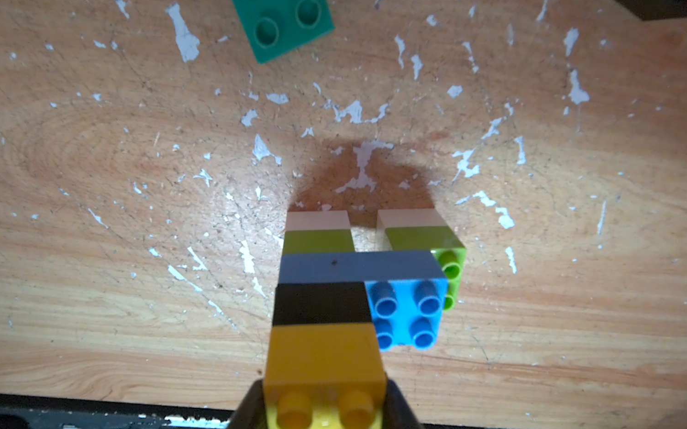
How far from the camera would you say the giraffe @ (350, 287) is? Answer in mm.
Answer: It's about 109mm away.
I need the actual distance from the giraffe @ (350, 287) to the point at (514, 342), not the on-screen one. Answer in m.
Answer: I get 0.168m.
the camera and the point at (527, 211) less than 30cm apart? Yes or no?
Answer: yes
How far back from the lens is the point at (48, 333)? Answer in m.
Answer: Depth: 0.178m.
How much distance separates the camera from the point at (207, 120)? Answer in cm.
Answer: Around 13.9cm.
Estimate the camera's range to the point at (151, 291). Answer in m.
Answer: Close to 0.173m.
